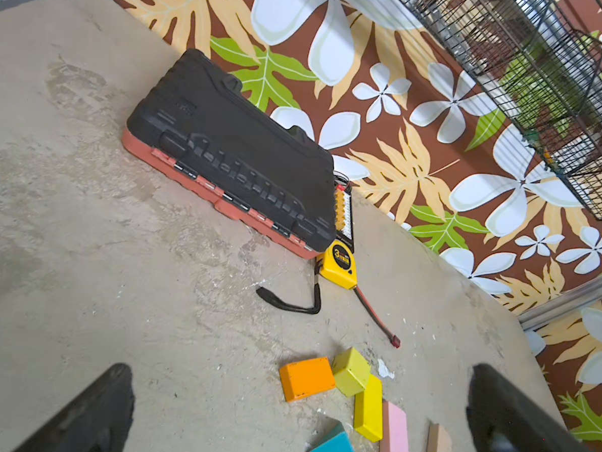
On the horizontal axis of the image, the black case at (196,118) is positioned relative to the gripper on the left.
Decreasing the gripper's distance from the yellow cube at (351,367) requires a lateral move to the right.
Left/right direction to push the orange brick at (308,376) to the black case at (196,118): left.
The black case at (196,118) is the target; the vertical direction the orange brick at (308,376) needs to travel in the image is up.
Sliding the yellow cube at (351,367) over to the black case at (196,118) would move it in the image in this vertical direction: up.
